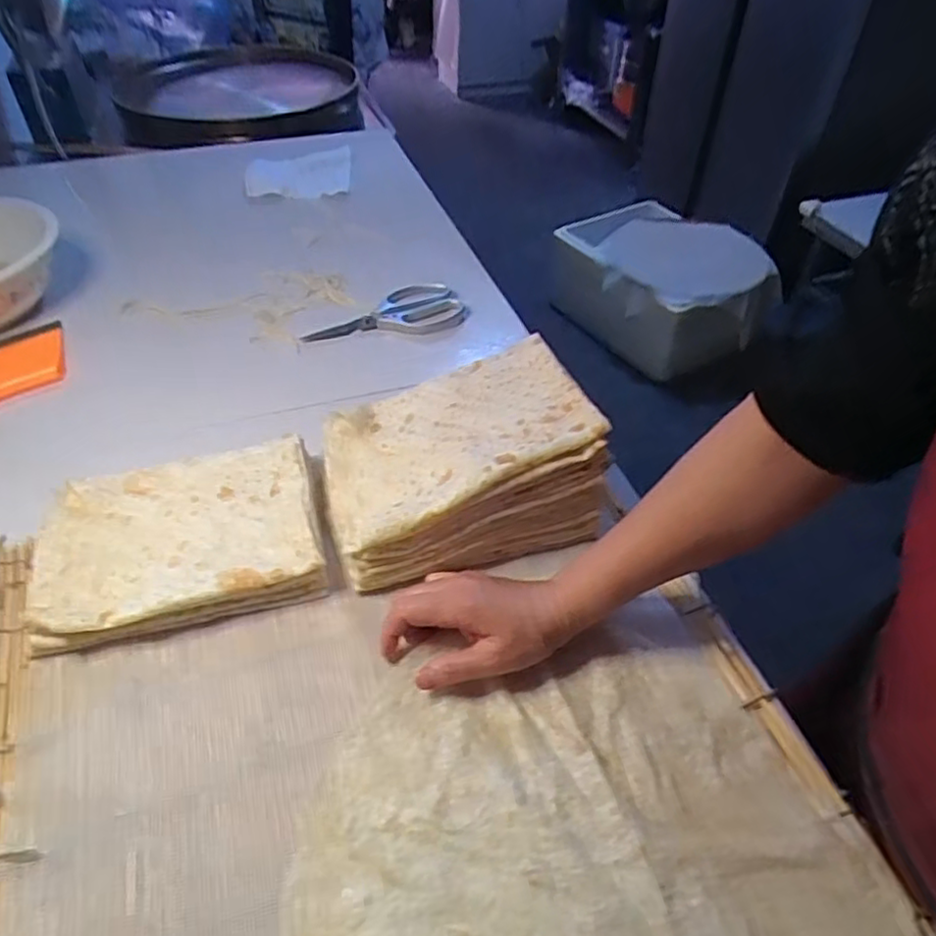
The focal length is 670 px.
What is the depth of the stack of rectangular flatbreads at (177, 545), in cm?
56.9
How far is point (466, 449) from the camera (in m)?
0.54
